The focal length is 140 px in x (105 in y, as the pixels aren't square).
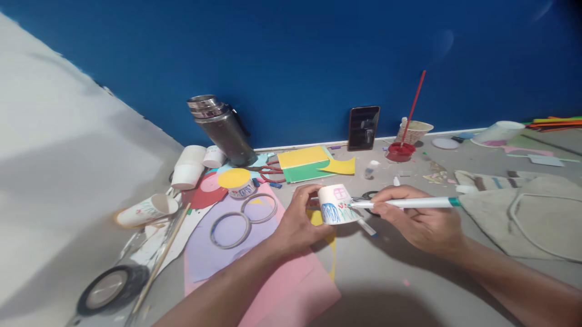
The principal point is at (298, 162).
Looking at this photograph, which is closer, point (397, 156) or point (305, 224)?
point (305, 224)

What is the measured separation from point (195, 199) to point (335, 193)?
0.359 m

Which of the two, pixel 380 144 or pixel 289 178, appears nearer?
pixel 289 178

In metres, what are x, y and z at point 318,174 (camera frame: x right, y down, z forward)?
(0.053, 0.043, 0.387)

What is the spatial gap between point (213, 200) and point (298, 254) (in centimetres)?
25.5

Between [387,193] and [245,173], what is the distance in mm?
273

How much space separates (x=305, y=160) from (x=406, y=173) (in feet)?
0.864

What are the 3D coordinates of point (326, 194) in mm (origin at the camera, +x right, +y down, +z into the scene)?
(46, 73, 244)

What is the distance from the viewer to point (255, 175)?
1.349ft

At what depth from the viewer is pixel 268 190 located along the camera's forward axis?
0.361 metres

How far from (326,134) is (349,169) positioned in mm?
202

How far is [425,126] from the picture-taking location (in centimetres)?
40.8

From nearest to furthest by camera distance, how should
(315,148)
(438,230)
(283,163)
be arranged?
(438,230) < (283,163) < (315,148)

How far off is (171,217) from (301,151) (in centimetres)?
39.9

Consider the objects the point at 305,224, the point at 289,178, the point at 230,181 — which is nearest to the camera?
the point at 305,224

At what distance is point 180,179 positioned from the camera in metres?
0.380

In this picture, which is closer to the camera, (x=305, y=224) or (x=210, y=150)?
(x=305, y=224)

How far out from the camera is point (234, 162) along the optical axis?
437mm

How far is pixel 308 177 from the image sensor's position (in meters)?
0.380

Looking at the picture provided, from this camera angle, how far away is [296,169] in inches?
15.86

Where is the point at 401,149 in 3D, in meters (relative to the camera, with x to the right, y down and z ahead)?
(0.289, -0.049, 0.407)

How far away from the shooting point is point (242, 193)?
1.125 ft

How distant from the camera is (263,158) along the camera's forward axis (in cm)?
46.8
